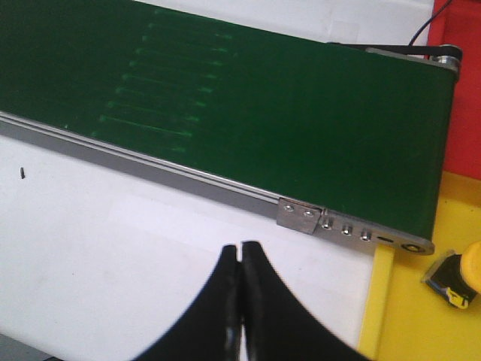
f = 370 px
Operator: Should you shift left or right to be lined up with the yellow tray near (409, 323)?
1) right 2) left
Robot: 1)
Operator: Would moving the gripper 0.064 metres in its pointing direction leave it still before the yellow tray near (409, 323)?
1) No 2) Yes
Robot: 2)
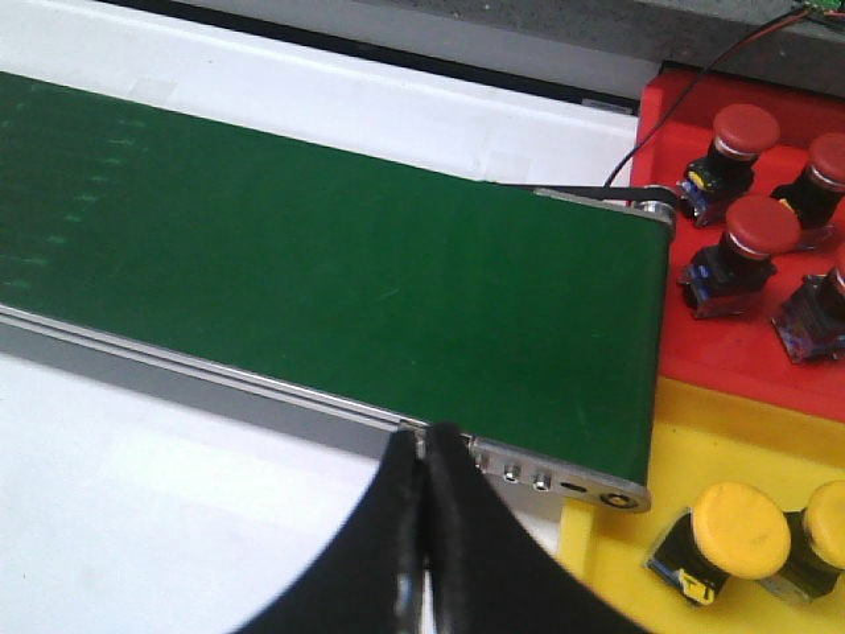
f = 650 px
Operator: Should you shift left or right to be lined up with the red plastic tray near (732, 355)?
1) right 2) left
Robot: 1)
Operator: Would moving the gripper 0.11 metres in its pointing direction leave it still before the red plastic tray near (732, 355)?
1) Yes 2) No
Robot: 1)
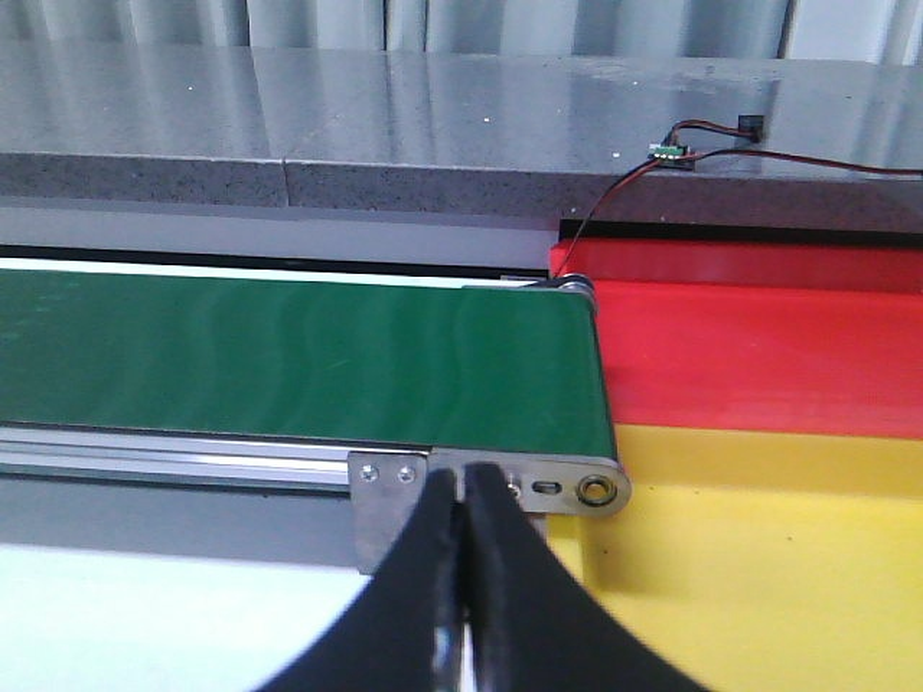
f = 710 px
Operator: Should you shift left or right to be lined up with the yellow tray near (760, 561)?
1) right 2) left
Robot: 1)
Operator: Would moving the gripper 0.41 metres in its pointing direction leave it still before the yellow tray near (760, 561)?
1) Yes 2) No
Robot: 2)
